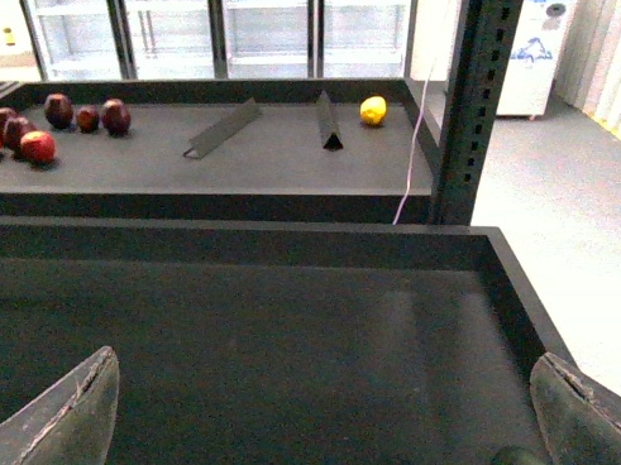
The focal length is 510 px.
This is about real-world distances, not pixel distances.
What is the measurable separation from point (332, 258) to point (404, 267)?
0.117 m

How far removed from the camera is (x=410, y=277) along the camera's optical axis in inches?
31.58

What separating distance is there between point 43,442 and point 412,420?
554 mm

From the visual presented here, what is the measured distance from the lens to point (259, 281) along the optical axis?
783 mm

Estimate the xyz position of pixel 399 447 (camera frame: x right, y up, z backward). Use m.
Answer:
(0.095, -0.232, -0.534)

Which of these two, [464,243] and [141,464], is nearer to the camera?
[141,464]

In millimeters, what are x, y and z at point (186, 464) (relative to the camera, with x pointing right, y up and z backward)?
(-130, -244, -509)

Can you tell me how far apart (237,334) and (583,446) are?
0.622m

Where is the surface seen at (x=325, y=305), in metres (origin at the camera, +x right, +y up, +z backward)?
(0.022, -0.107, -0.739)

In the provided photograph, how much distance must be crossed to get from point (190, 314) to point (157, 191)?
28.6cm

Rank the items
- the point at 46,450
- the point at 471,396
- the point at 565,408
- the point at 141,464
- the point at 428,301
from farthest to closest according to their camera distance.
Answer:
the point at 428,301 > the point at 471,396 > the point at 141,464 > the point at 565,408 > the point at 46,450

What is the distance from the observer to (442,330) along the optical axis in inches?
27.56

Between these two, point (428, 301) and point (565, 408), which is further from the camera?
point (428, 301)

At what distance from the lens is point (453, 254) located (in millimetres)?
805

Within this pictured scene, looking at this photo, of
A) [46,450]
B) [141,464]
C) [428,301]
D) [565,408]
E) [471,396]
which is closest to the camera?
[46,450]

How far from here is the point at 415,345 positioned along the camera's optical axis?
67.2 cm

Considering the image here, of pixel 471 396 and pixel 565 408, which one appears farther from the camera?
pixel 471 396

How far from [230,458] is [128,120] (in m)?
1.030

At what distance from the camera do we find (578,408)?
0.085 meters

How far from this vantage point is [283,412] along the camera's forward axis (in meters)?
0.571

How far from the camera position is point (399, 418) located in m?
0.569

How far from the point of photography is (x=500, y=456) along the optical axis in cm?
48.7

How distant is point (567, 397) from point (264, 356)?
1.917 feet
